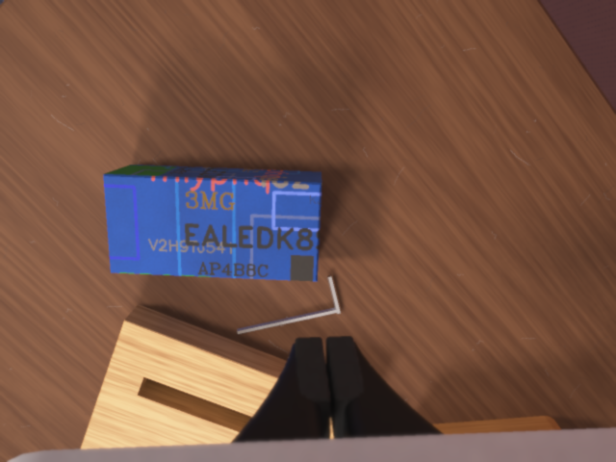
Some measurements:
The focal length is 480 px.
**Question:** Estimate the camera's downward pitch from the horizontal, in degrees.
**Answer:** 75 degrees.

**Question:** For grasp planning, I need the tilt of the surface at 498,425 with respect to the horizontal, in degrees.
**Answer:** 90 degrees.

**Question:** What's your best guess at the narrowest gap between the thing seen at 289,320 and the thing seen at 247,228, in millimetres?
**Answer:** 11 millimetres.

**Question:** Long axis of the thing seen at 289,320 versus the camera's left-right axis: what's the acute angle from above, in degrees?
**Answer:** 14 degrees.

